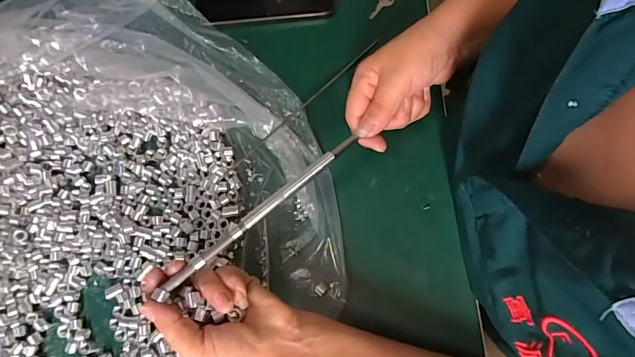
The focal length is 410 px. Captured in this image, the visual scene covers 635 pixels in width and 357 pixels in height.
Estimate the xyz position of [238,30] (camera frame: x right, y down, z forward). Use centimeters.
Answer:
(-9.2, -17.1, 47.0)

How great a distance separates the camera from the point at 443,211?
398 millimetres

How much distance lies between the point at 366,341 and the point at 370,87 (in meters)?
0.218

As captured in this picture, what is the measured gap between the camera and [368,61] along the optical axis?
366 mm

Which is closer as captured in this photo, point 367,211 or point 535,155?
point 535,155

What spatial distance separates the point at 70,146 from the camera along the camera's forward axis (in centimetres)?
43.2

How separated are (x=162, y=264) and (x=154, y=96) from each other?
174 millimetres

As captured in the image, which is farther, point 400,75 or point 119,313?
point 119,313

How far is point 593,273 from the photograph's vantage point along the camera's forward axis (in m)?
0.169

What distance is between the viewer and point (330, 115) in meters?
0.436

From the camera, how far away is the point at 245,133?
17.05 inches

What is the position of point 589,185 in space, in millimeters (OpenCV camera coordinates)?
(137, 4, 204)

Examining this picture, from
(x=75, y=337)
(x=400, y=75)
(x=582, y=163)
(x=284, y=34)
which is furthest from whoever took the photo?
(x=284, y=34)

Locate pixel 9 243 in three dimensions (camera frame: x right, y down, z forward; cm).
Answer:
(-30.8, 6.5, 40.5)

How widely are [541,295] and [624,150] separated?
8.8cm

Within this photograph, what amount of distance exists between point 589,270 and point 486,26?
0.854 feet

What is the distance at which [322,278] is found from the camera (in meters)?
0.388

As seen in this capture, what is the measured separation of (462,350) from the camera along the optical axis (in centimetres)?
36.1

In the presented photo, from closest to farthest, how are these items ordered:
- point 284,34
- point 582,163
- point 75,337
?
point 582,163
point 75,337
point 284,34

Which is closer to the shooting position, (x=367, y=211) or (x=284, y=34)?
(x=367, y=211)

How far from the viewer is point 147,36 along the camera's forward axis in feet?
1.376

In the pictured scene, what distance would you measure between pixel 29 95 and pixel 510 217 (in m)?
0.457

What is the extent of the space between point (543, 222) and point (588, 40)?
0.086m
